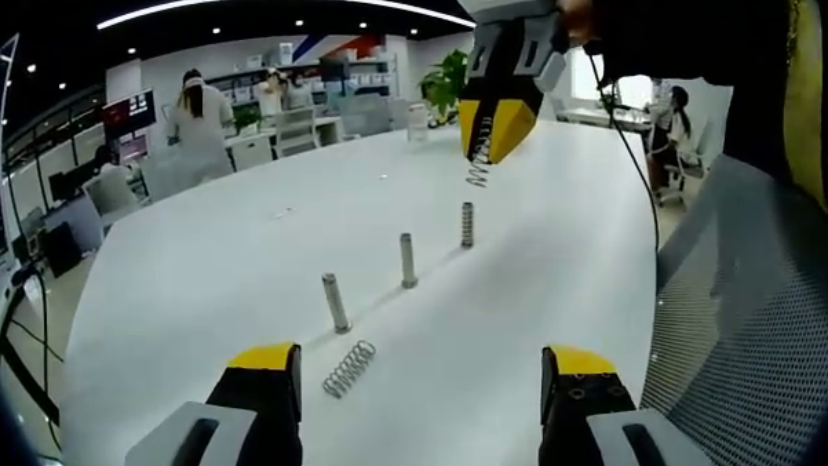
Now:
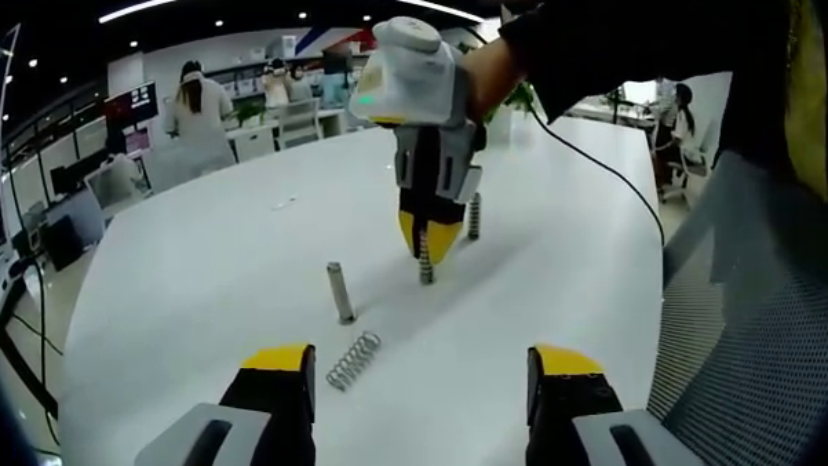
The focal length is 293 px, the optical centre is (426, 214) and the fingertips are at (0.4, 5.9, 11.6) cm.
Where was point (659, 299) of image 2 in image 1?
[653, 302]
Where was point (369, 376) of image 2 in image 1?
[364, 383]
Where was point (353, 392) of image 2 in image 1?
[349, 399]
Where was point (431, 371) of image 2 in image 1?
[425, 378]
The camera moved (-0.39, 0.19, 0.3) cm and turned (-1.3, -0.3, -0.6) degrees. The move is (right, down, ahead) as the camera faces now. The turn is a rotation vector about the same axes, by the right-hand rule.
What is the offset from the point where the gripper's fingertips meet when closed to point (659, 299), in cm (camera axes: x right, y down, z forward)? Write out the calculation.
Same point in image 1: (653, 302)
Lens distortion: too large to triangulate
Estimated depth ≈ 21.9 cm
Right of the camera ≈ 23.8 cm
Down from the camera ≈ 8.7 cm
From the fingertips = (right, down, depth) − fingertips = (23.8, 8.7, 21.9) − (0.4, 5.9, 11.6) = (23.4, 2.8, 10.3) cm
If I closed now, would that point be between the fingertips? no
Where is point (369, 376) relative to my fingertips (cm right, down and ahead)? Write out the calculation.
Same point in image 1: (364, 383)
Lens distortion: too large to triangulate
Estimated depth ≈ 18.6 cm
Right of the camera ≈ -4.1 cm
Down from the camera ≈ 11.7 cm
From the fingertips = (right, down, depth) − fingertips = (-4.1, 11.7, 18.6) − (0.4, 5.9, 11.6) = (-4.5, 5.8, 7.0) cm
If I closed now, would that point be between the fingertips? no
